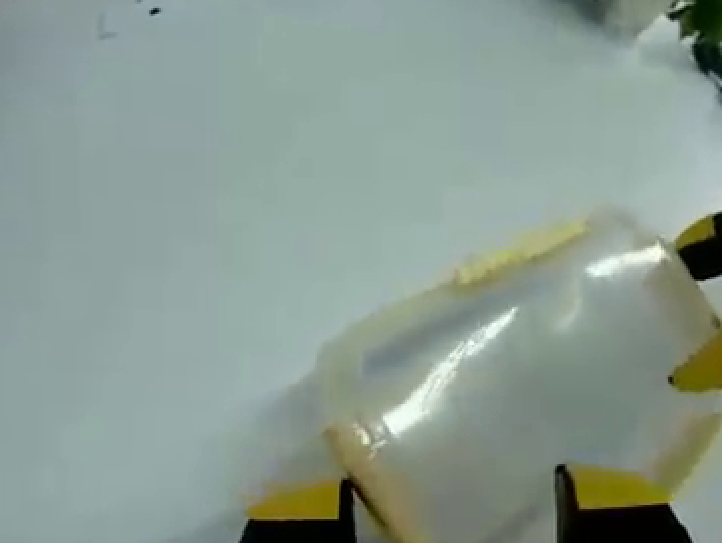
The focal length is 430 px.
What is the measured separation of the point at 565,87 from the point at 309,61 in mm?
235

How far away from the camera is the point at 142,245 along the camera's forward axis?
0.666ft

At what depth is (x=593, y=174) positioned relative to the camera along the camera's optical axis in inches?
11.45

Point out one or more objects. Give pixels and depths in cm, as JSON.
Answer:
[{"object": "round white table", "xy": [105, 194], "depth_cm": 21.1}]

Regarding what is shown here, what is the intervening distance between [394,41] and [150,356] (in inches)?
11.40

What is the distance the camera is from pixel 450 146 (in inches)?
10.65

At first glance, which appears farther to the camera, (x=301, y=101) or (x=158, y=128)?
(x=301, y=101)

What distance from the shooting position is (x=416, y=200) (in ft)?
0.801

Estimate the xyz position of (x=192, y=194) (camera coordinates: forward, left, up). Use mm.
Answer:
(221, 94, 41)

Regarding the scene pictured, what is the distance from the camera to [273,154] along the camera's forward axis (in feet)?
0.793

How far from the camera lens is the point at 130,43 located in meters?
0.269

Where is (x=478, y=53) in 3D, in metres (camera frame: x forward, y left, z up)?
(0.333, -0.095, 0.193)

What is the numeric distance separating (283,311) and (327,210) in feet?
0.203

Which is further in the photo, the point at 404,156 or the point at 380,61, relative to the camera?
the point at 380,61

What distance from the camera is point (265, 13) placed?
0.307 metres

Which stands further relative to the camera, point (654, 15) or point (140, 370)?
point (654, 15)

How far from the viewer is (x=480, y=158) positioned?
0.890 ft
